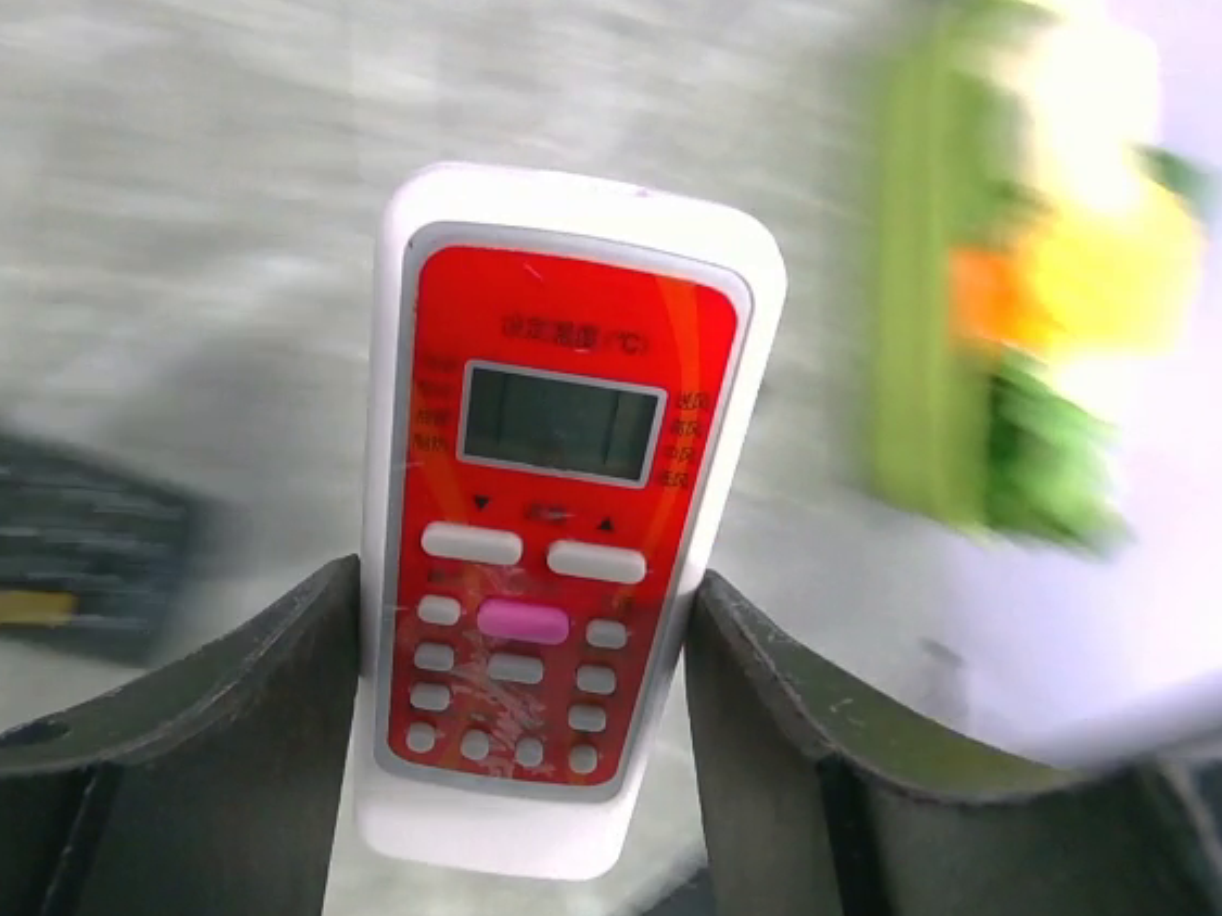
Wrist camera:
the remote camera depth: 117 millimeters.
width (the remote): 51 millimeters.
